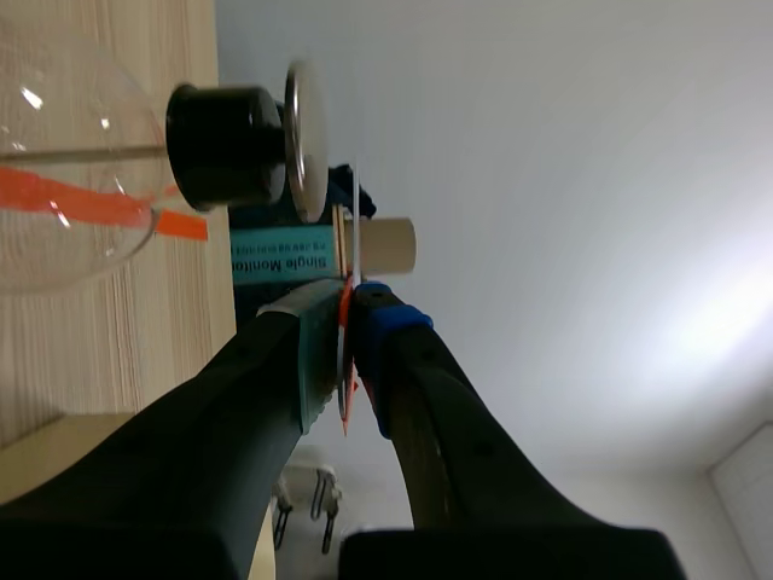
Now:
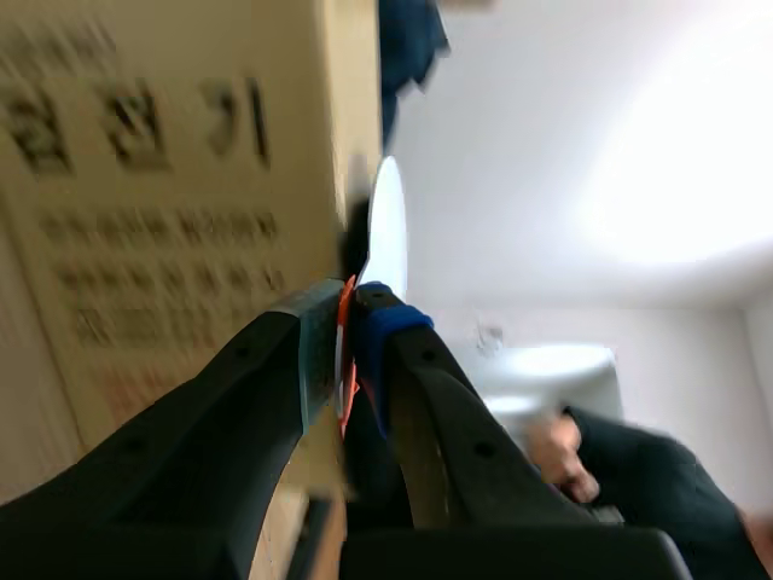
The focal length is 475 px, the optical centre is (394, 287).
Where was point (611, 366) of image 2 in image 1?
hidden
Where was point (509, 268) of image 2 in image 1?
hidden
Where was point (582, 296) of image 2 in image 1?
[551, 470]
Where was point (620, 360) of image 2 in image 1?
hidden
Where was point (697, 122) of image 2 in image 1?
[619, 315]
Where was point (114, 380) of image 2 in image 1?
out of view
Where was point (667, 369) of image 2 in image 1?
hidden
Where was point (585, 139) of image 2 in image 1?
[524, 332]
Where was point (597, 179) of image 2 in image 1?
[542, 364]
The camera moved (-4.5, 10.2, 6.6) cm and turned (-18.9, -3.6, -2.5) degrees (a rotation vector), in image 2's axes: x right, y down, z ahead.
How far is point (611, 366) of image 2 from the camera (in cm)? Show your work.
Match in image 1: hidden, so can't triangulate
Depth ≈ 233.1 cm
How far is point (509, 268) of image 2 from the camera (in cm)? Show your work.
Match in image 1: hidden, so can't triangulate
Depth ≈ 208.2 cm
